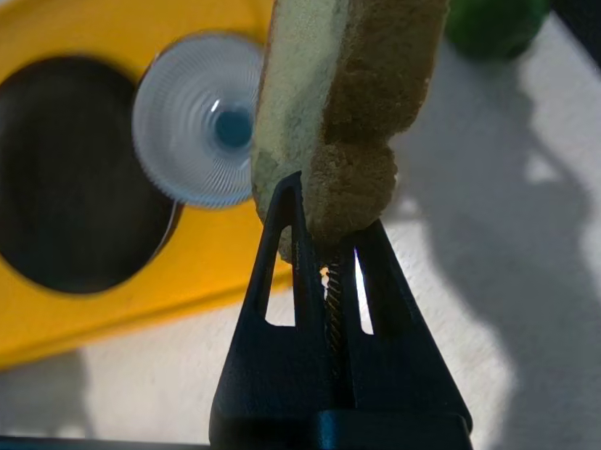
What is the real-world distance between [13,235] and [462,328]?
14.20 inches

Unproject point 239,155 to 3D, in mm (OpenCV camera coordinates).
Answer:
(-41, -46, 312)

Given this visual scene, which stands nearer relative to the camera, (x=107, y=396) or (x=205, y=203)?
(x=205, y=203)

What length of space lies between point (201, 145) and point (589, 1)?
0.249 metres

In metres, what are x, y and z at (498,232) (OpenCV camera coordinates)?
(0.127, 0.005, 0.312)

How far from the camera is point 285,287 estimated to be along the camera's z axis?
342mm

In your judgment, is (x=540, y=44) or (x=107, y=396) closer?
(x=540, y=44)

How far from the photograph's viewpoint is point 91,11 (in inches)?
13.64

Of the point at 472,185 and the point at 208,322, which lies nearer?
the point at 472,185

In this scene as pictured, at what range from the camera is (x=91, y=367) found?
0.400 meters

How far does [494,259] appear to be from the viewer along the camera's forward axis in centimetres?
31.6

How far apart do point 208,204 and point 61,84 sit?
0.164 m

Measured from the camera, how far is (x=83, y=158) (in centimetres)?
35.7

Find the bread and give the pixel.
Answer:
(347, 88)

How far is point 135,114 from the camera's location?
11.86 inches

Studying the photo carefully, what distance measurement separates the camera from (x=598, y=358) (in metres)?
0.314

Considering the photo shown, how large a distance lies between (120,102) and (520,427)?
1.192 ft

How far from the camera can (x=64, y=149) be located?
35.9 centimetres
